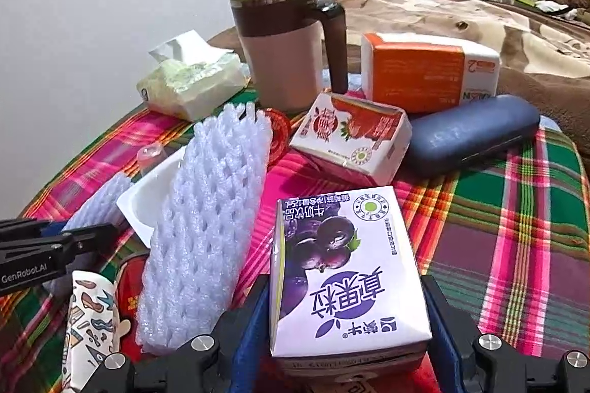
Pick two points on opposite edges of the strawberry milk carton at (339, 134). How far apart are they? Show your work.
Physical span ~ 7.7 cm
Edges: (299, 124), (405, 152)
Apparent span = sqrt((405 - 299)**2 + (152 - 124)**2) = 110 px
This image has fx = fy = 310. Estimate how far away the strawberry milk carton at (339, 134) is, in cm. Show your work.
Depth = focal length * physical span / apparent span = 310 * 7.7 / 110 = 21.7 cm
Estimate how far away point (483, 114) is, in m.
0.237
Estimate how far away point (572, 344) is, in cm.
12.1
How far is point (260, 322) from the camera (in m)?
0.091
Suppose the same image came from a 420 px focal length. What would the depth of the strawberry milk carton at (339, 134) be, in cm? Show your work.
Depth = focal length * physical span / apparent span = 420 * 7.7 / 110 = 29.4 cm
